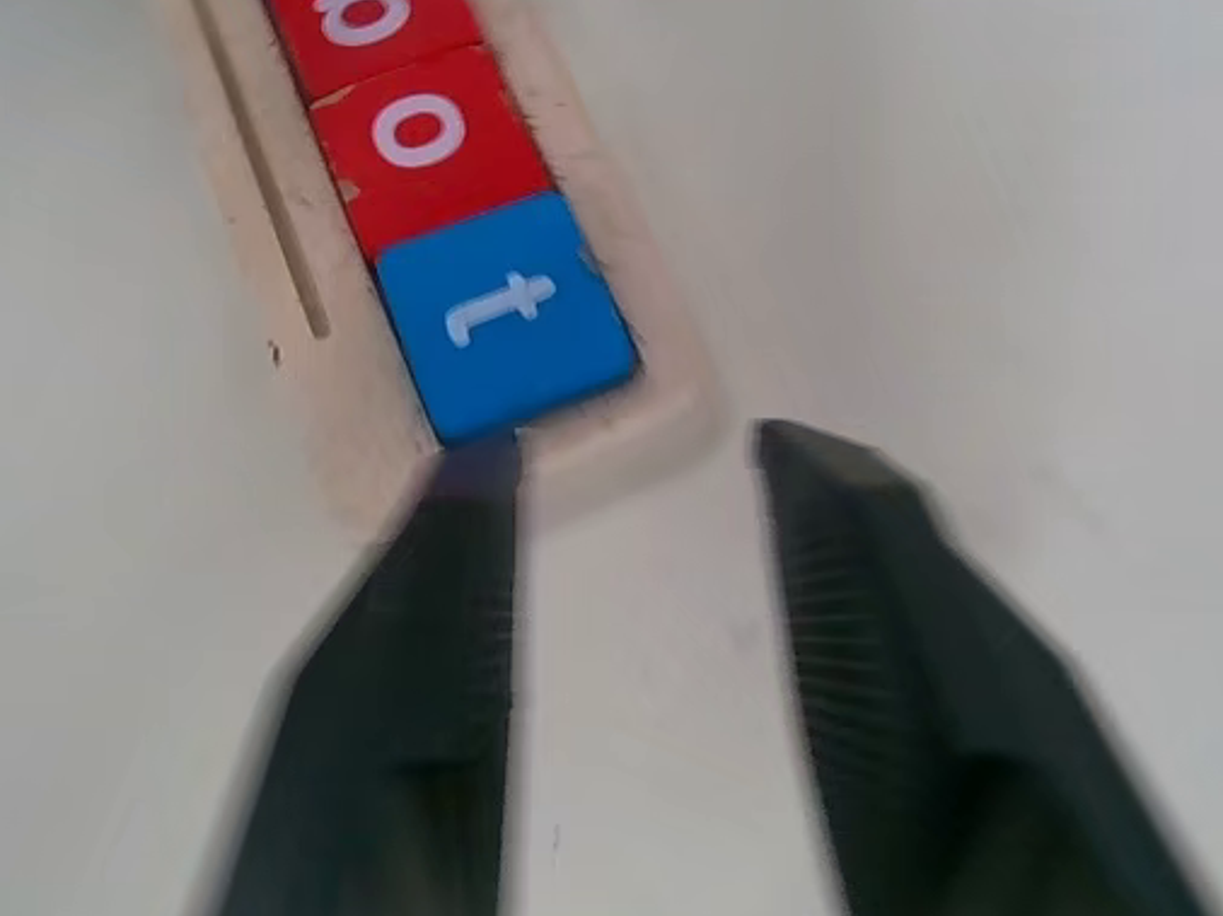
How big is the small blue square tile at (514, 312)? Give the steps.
Actual span ≈ 2.9 cm
Edge pixels: (407, 354), (600, 279)
Span in pixels = √((600 − 407)² + (354 − 279)²) = 207 px
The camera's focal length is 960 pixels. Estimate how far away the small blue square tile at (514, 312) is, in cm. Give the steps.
Depth = focal length × actual span / span in pixels = 960 × 2.9 / 207 = 13.4 cm
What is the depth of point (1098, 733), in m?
0.06
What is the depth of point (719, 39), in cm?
17.6
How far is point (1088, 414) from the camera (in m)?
0.15
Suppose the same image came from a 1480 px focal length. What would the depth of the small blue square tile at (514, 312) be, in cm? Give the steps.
Depth = focal length × actual span / span in pixels = 1480 × 2.9 / 207 = 20.7 cm
